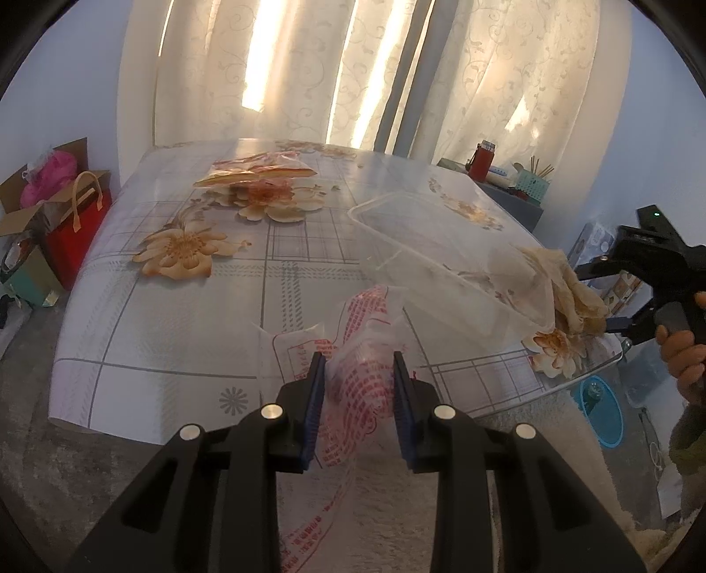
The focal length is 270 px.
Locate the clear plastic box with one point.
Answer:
(441, 256)

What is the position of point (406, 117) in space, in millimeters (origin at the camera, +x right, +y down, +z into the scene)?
(211, -702, 886)

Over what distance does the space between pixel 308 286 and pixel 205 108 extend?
3.513ft

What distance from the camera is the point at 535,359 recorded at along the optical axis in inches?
6.83

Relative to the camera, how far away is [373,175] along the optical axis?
39.2 cm

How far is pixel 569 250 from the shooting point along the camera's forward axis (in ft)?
3.531

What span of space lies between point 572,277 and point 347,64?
1076 mm

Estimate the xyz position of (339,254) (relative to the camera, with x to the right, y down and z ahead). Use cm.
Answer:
(-1.0, -3.3, 21.4)

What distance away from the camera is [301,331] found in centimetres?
14.9

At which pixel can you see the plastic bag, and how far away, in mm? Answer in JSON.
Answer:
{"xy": [360, 375], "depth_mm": 103}

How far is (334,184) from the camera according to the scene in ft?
1.083

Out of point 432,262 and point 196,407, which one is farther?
point 432,262

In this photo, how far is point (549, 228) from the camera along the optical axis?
111.3 centimetres

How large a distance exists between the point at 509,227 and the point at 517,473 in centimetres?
43.4

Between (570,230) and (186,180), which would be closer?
(186,180)

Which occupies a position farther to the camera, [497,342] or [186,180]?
[186,180]

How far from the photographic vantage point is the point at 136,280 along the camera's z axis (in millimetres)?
141

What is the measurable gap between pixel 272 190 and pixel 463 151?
46.69 inches

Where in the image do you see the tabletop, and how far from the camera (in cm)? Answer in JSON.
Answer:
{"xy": [177, 309], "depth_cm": 13.7}

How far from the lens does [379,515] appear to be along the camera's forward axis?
0.089 meters
